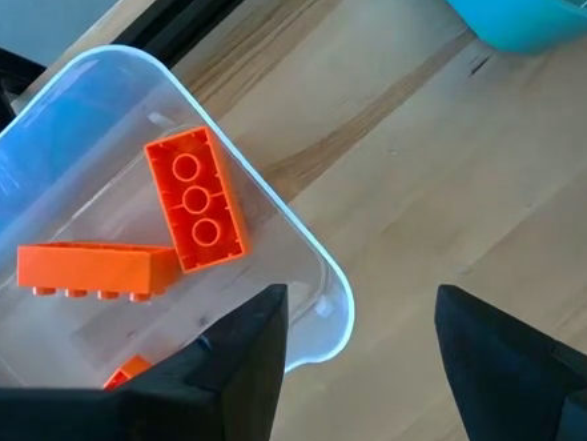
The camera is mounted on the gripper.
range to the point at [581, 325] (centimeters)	21
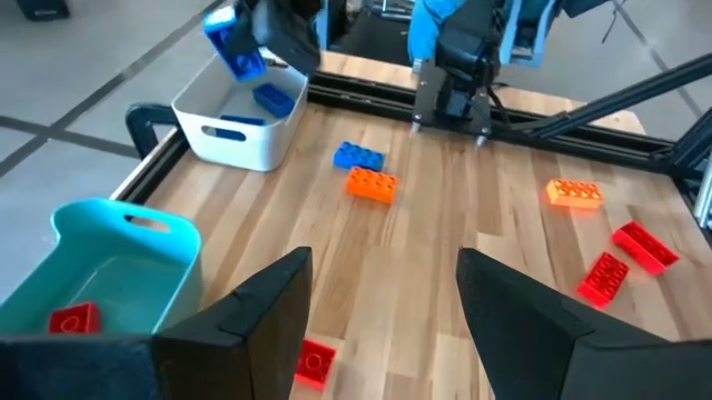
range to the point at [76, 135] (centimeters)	170
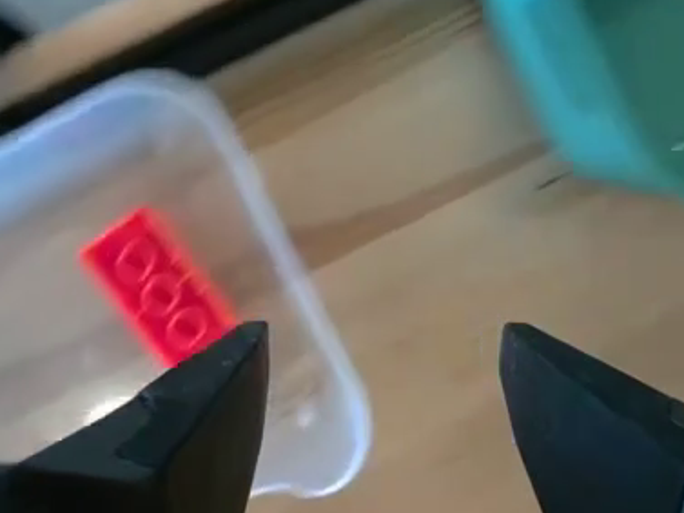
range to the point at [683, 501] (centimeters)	6
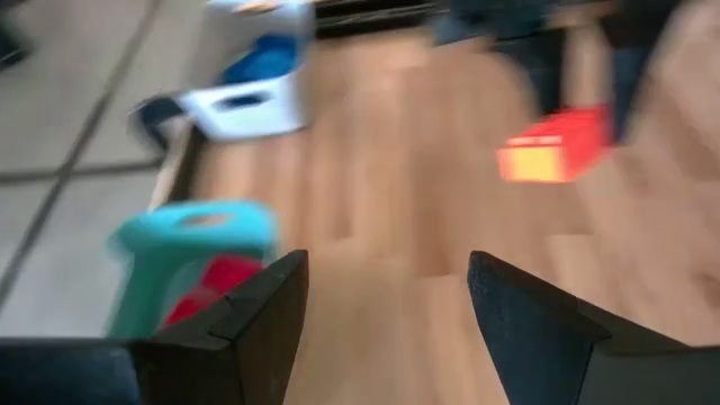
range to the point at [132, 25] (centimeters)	243
